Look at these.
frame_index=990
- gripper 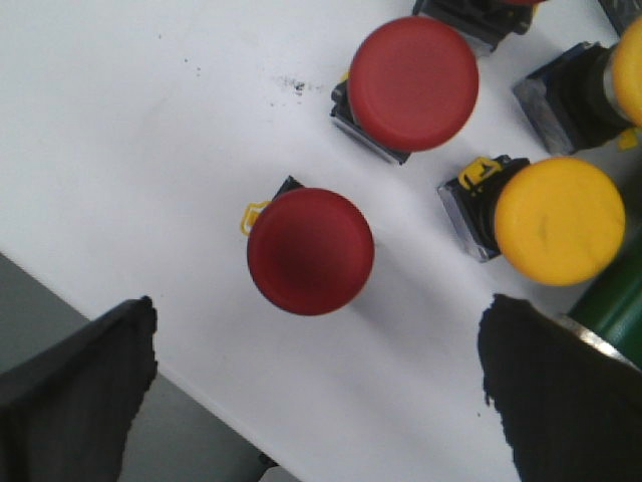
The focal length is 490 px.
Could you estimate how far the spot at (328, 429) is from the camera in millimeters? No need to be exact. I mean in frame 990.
229
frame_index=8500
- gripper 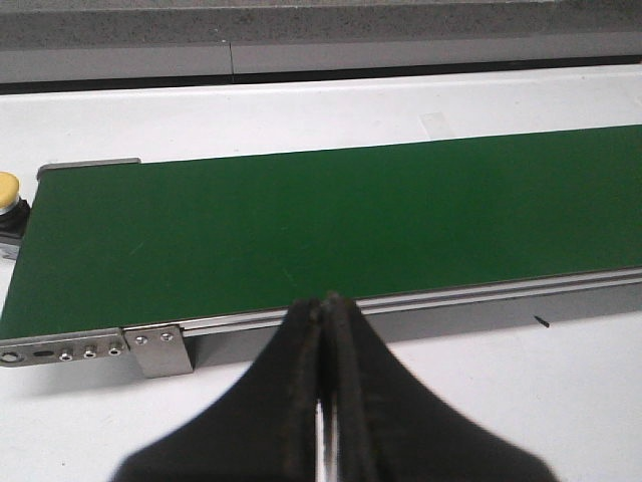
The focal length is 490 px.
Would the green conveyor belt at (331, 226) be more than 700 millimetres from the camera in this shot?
no
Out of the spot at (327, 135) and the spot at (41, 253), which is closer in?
spot at (41, 253)
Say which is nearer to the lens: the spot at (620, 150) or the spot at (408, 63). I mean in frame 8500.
spot at (620, 150)
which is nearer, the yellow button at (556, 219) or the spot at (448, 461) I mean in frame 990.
yellow button at (556, 219)
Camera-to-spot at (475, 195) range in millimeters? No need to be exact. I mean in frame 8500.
403
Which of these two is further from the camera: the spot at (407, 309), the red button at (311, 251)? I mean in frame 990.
spot at (407, 309)
